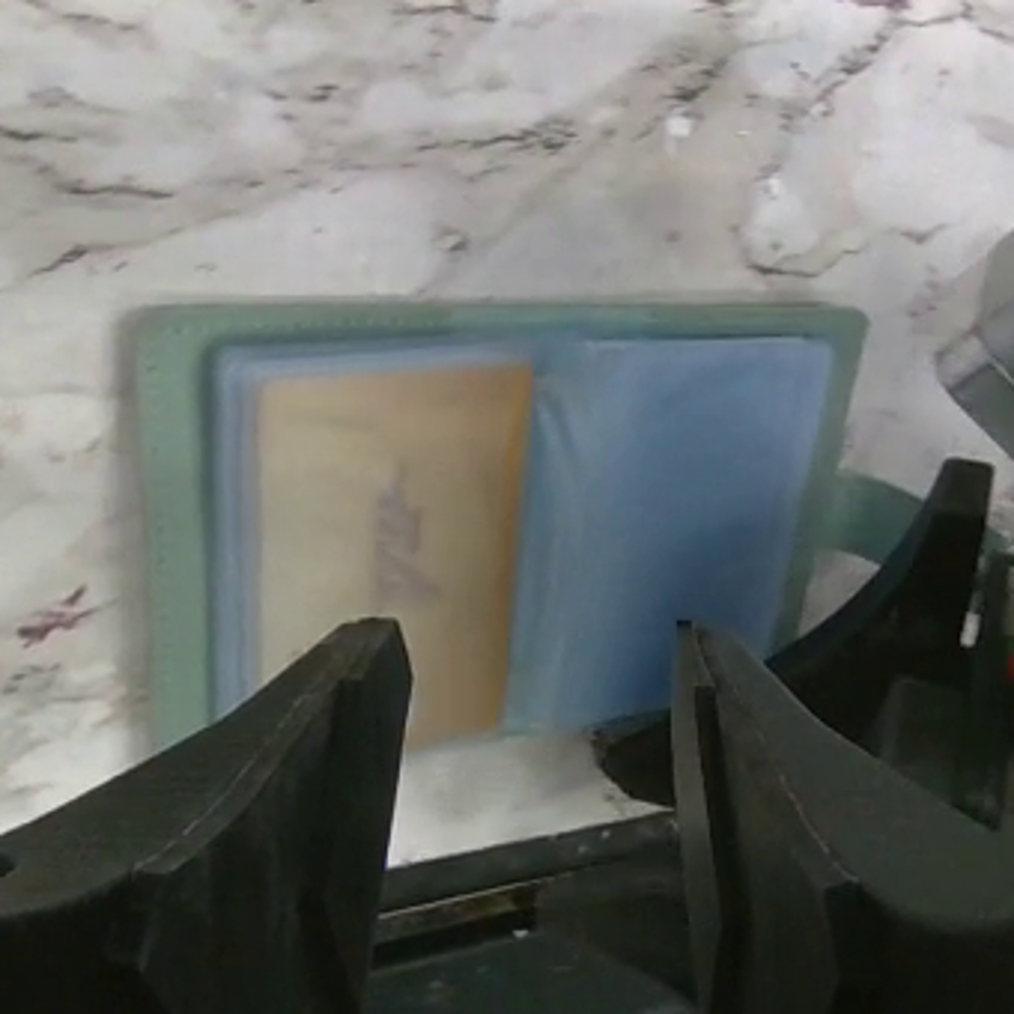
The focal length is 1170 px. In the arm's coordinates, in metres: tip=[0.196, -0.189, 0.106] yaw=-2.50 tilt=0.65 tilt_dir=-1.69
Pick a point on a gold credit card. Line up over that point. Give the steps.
Gold credit card: pixel (389, 475)
Spot straight below the gripper: (325, 425)
Offset right in the image ≈ 0.012 m
Offset up in the image ≈ -0.013 m
Image right, in the arm's axes = (cos(yaw), sin(yaw)) = (cos(-2.50), sin(-2.50)) = (-0.801, -0.598)
Image up, in the arm's axes = (-sin(yaw), cos(yaw)) = (0.598, -0.801)
Move = offset right * image right + offset up * image up = 0.012 * (-0.801, -0.598) + (-0.013) * (0.598, -0.801) = (-0.017, 0.003) m
Target = tip + move = (0.196, -0.189) + (-0.017, 0.003) = (0.179, -0.186) m
Distance to move = sqrt((-0.017)^2 + 0.003^2) = 0.017 m
Lined up before moving (within 0.02 m)? 0.017 < 0.02, so yes
